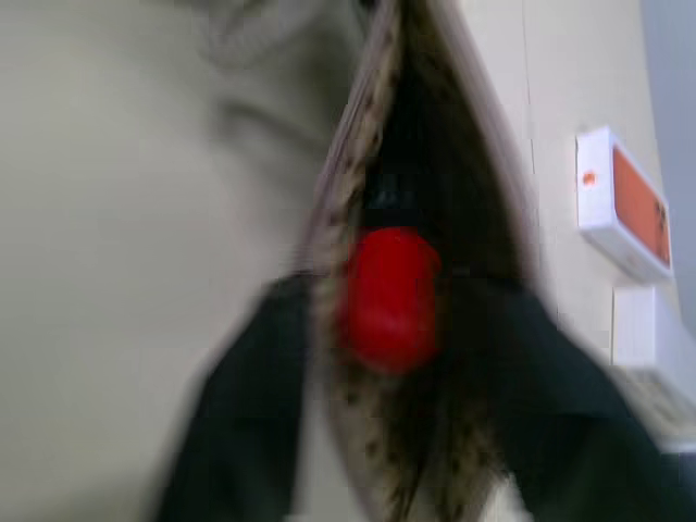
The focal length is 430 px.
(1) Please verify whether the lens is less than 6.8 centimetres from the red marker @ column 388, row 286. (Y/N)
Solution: N
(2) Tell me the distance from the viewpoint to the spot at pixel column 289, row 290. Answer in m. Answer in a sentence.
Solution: The estimated depth of the spot at pixel column 289, row 290 from the camera is 0.086 metres.
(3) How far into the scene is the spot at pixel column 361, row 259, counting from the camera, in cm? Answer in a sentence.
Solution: Looking through the camera, the spot at pixel column 361, row 259 is about 11.0 centimetres away.
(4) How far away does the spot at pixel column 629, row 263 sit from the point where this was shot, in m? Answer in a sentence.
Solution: Along the camera's viewing axis, the spot at pixel column 629, row 263 is 0.411 metres out.
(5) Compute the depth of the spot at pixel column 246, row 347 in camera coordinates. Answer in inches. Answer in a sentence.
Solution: The spot at pixel column 246, row 347 has a depth from the camera of 2.9 inches.
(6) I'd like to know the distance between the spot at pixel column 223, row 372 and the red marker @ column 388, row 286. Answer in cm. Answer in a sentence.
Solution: From the spot at pixel column 223, row 372 to the red marker @ column 388, row 286 it is 4.9 centimetres.
